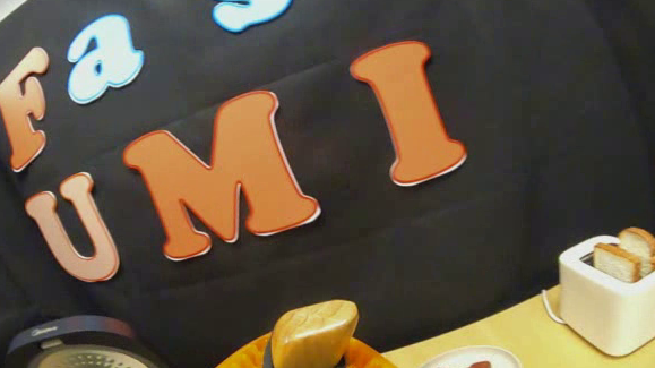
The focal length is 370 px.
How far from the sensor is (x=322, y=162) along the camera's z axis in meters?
0.69

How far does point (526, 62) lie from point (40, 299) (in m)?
1.49

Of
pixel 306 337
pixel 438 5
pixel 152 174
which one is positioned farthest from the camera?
pixel 152 174

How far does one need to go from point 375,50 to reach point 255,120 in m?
0.28

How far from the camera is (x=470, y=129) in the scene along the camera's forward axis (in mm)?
675

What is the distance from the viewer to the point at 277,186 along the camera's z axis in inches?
27.67

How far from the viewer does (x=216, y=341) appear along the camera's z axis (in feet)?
2.57

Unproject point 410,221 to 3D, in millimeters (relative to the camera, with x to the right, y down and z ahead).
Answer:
(163, 84, 705)

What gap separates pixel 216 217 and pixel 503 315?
0.66m

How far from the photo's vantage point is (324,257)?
726mm

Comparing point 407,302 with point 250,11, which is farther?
point 407,302

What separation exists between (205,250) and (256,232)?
12.6cm

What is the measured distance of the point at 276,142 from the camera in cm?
68.9

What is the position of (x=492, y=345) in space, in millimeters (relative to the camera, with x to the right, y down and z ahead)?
(326, 356, 593)

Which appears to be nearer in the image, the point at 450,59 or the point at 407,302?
the point at 450,59

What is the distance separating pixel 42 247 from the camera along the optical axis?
788mm

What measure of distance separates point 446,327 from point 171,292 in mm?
637

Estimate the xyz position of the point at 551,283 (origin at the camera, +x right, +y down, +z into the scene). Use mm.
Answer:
(533, 268, 716)

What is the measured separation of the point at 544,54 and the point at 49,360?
3.427 ft

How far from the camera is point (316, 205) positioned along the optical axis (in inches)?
27.84

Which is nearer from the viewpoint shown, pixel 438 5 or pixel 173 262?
pixel 438 5

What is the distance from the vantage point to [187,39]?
673 mm

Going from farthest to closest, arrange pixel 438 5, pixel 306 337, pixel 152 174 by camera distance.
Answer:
1. pixel 152 174
2. pixel 438 5
3. pixel 306 337
